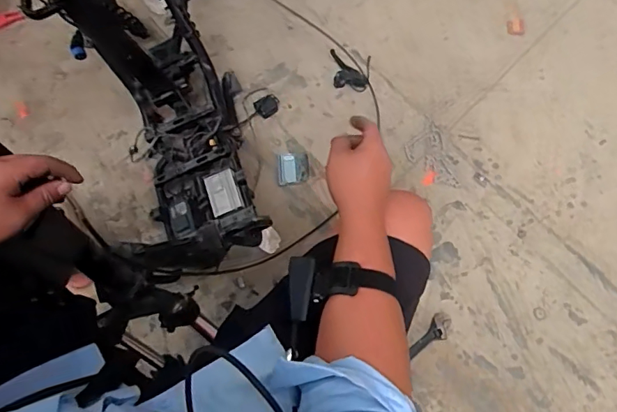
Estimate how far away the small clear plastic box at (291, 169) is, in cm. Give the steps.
Edges: (293, 152), (293, 184)
Actual span ≈ 8.1 cm
Apparent span = 184 - 152 = 32 px
Focal length ≈ 470 px
Distance = focal length · actual span / apparent span = 470 · 8.1 / 32 = 119.0 cm
